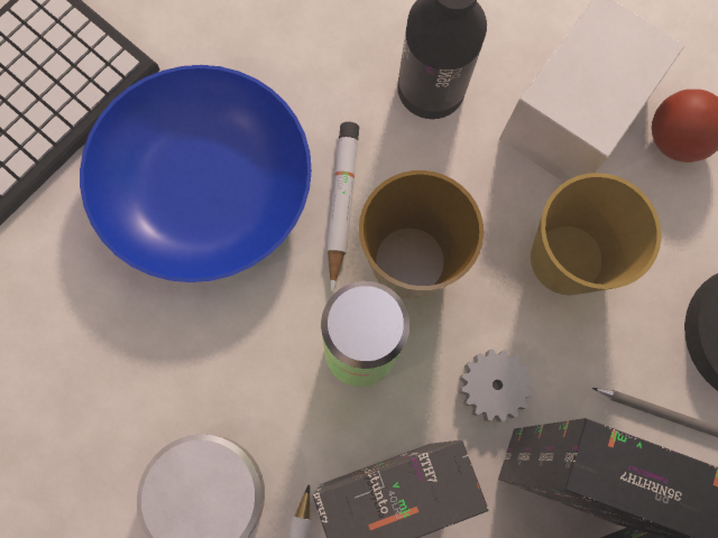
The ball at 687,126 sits 58.6 centimetres from the camera.
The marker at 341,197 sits 60.4 centimetres from the camera.
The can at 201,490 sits 53.3 centimetres from the camera.
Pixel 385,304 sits 46.5 centimetres from the camera.
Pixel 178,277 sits 56.5 centimetres from the camera.
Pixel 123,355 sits 58.8 centimetres from the camera.
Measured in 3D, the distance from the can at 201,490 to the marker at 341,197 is 23.7 centimetres.
